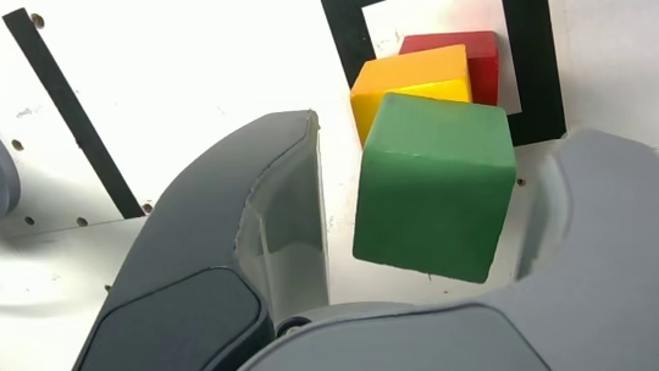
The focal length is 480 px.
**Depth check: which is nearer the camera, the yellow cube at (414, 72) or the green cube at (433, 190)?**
the green cube

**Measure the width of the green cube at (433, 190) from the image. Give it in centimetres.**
about 3.9 centimeters

